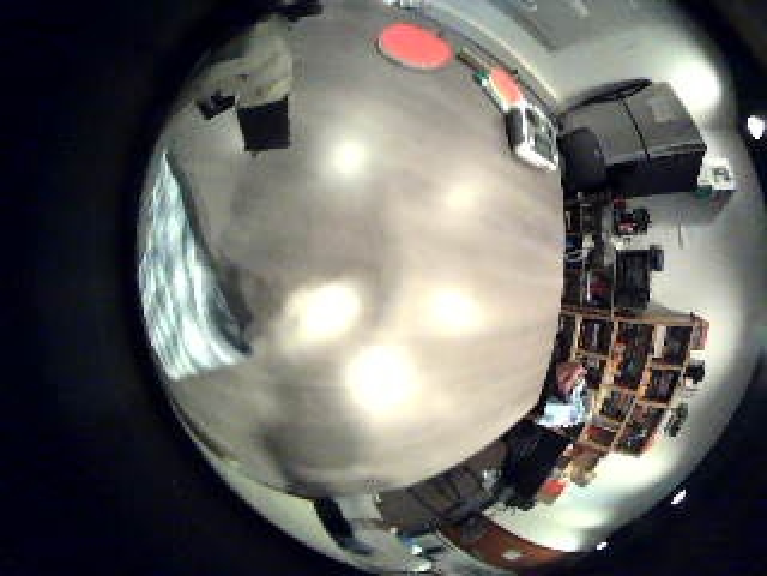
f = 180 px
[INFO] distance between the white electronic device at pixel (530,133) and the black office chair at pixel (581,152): 107.6 centimeters
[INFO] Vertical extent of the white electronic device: 6.0 centimeters
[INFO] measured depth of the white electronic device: 34.7 centimeters
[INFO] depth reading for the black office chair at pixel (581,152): 102.5 centimeters
